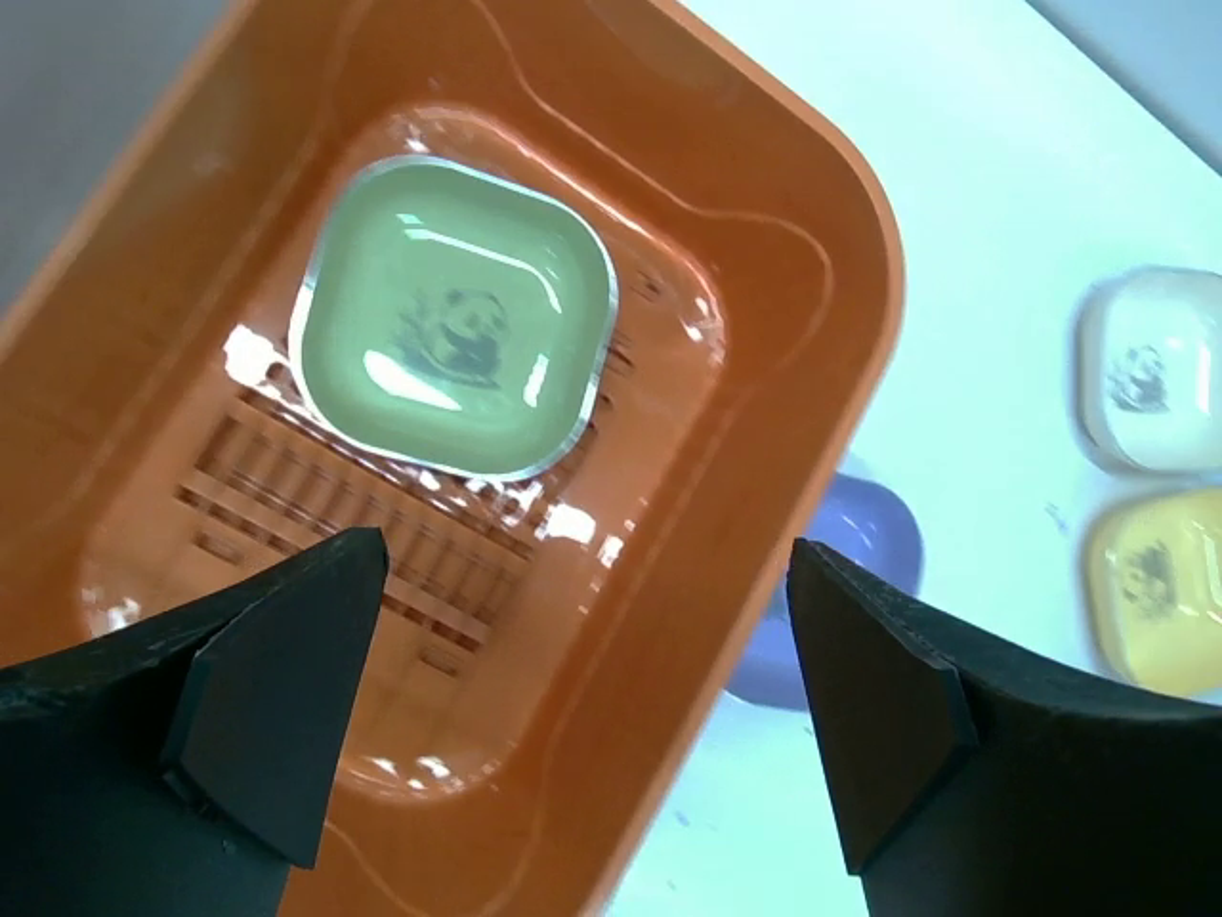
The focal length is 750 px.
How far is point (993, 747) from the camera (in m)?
0.068
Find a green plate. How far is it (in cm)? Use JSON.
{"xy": [459, 316], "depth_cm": 38.4}
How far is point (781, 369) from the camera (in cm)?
37.6
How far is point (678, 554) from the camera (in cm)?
37.2
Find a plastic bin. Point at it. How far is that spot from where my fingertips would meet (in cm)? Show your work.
Where the fingertips would meet: pixel (580, 549), depth ≈ 14.9 cm
Plastic bin: pixel (812, 323), depth ≈ 36.0 cm
Ahead = object depth - fingertip depth = 36.0 - 14.9 = 21.1 cm
Right of the fingertips ≈ 10.3 cm
Down from the fingertips ≈ -8.5 cm
Total distance = √(ahead² + right² + down²) = √(21.1² + 10.3² + (-8.5)²) = 25.0 cm
